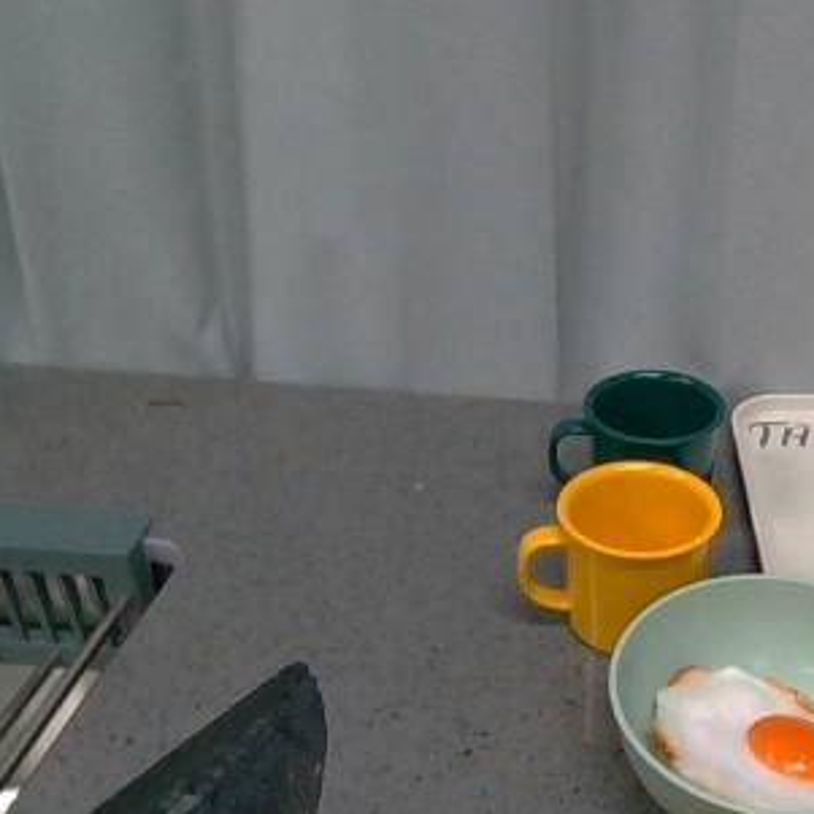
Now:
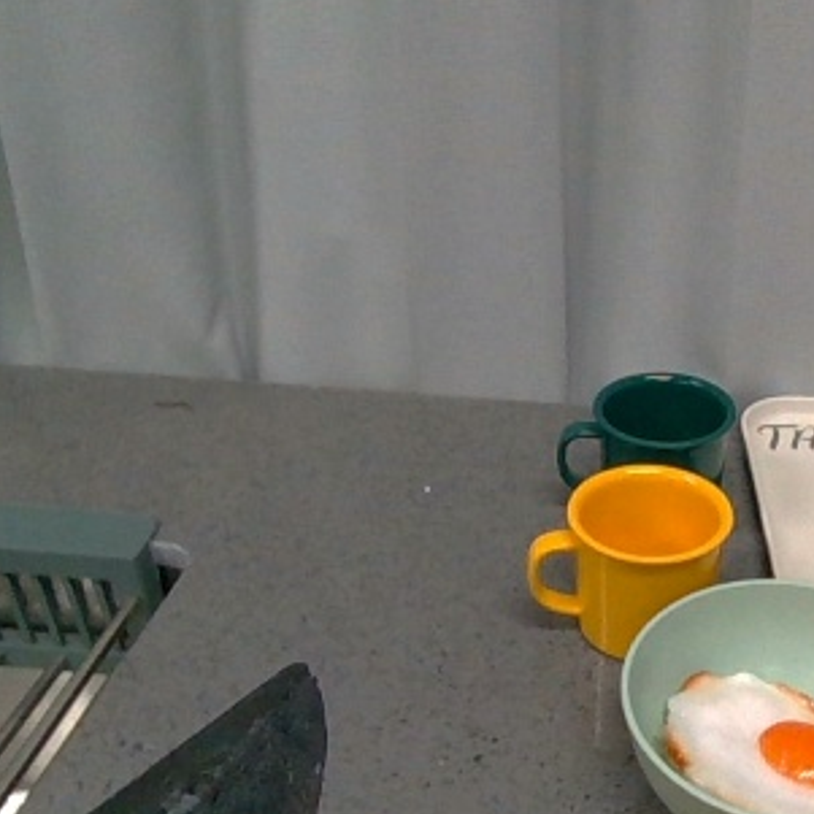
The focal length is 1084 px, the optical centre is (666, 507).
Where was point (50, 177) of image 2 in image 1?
[42, 175]
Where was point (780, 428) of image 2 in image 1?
[770, 425]
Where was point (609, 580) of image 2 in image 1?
[598, 575]
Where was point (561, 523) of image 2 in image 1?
[551, 519]
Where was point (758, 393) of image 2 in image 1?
[749, 390]
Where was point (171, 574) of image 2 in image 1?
[163, 571]
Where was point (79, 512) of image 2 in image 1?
[72, 509]
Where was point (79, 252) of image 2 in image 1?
[72, 251]
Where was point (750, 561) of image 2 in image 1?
[739, 556]
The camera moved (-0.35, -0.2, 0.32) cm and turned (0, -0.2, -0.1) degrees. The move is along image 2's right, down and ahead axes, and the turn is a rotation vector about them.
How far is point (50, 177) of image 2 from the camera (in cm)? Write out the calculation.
Same point in image 1: (42, 175)
Lens distortion: small
Without the rotation = (42, 175) rotated by (0, 0.2, 0.1) degrees = (48, 175)
Shift in x = 48 - 50 = -2 px, too small to triangulate
Depth ~ 65.2 cm
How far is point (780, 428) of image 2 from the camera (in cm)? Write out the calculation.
Same point in image 1: (770, 425)
Lens distortion: small
Without the rotation = (770, 425) rotated by (0, 0.2, 0.1) degrees = (774, 425)
Shift in x = 774 - 780 = -6 px, too small to triangulate
Depth ~ 70.2 cm
